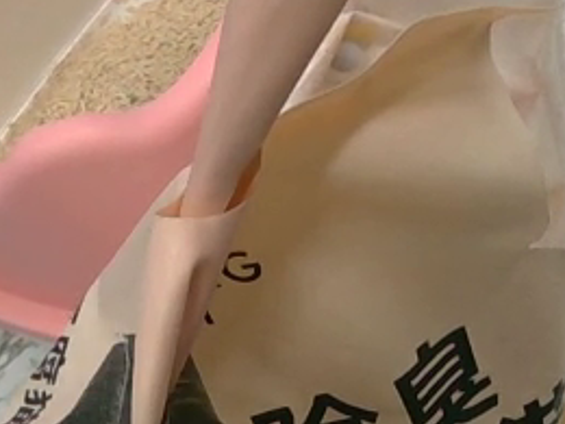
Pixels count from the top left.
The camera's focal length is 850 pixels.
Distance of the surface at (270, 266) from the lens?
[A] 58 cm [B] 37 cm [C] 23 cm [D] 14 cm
D

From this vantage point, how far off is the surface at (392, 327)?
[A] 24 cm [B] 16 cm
B

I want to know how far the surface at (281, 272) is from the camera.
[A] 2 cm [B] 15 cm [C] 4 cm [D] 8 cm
B

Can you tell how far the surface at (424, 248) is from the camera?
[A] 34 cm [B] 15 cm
B

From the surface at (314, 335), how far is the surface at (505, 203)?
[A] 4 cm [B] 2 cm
A

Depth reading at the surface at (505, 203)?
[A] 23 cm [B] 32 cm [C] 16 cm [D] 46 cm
C

